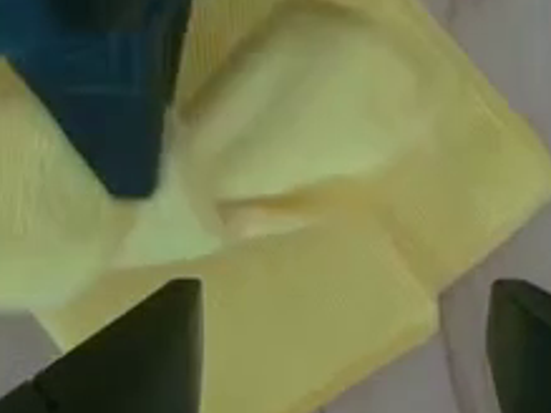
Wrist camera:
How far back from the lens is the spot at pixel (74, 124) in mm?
188 mm or so.
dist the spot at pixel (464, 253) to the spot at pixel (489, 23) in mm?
83 mm or so.
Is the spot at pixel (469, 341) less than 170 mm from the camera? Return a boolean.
False
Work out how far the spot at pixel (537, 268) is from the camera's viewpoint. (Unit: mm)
286 mm from the camera.
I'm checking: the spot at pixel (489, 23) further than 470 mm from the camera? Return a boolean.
False
